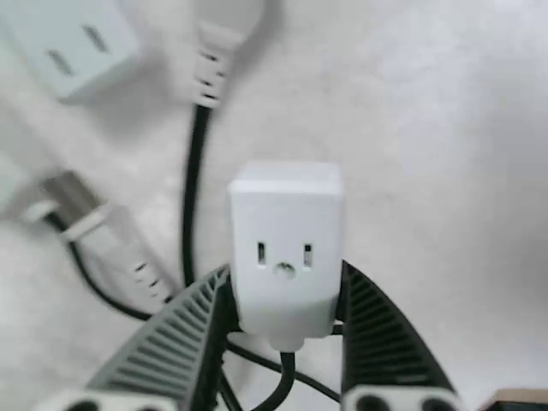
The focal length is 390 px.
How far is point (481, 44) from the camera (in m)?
0.107
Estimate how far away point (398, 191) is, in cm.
12.6
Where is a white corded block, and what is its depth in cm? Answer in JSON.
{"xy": [286, 205], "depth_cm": 10.0}
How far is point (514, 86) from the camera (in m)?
0.111
